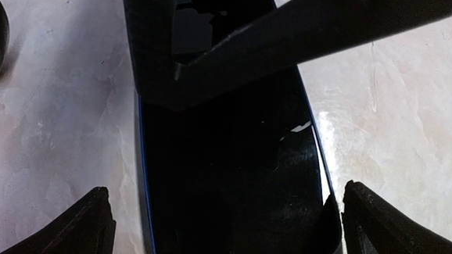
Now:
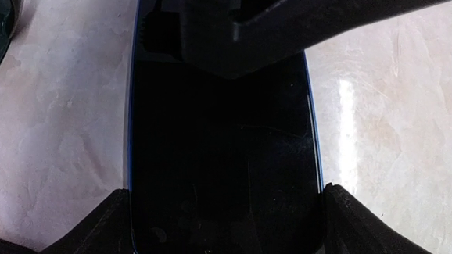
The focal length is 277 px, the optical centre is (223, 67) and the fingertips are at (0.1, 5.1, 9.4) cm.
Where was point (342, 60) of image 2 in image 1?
[322, 100]
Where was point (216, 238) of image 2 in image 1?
out of view
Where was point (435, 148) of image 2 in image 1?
[417, 176]
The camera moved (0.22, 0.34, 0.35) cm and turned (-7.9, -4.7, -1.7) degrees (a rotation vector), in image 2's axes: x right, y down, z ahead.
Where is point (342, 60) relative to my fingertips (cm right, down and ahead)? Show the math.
In image 1: (322, 100)
Lens distortion: small
Without the rotation = (322, 100) rotated by (7.9, 4.7, 1.7) degrees = (347, 65)
Disparity in x = 347 - 342 = 5 px, too small to triangulate
Depth by eye ~ 11.7 cm
Right of the camera ~ 5.4 cm
Down from the camera ~ -0.3 cm
From the fingertips = (right, down, depth) - fingertips = (5.4, -0.3, 11.7) - (0.1, 5.1, 9.4) = (5.3, -5.4, 2.3) cm
Between the fingers? no
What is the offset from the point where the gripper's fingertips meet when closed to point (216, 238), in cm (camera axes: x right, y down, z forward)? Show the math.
In image 1: out of view, so can't triangulate
Depth by eye ~ 8.5 cm
Right of the camera ~ -0.3 cm
Down from the camera ~ 6.1 cm
From the fingertips = (right, down, depth) - fingertips = (-0.3, 6.1, 8.5) - (0.1, 5.1, 9.4) = (-0.4, 1.0, -0.9) cm
Between the fingers? yes
